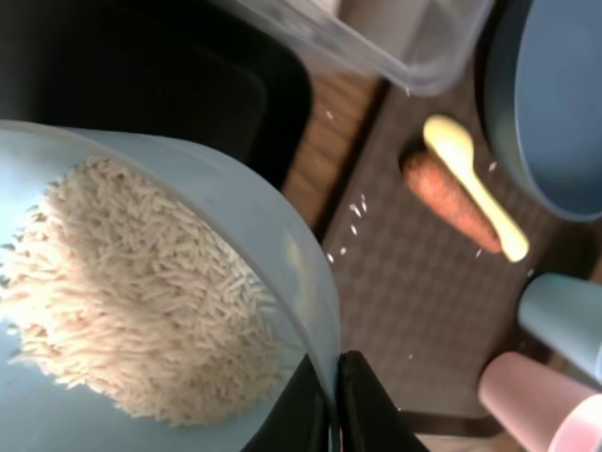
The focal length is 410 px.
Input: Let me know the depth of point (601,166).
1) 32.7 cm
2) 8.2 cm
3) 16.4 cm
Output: 1
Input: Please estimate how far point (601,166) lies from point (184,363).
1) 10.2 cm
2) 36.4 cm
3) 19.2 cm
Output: 2
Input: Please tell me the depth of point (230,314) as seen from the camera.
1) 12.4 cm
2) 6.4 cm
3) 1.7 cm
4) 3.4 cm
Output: 1
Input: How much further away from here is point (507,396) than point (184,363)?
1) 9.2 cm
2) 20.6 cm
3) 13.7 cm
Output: 2
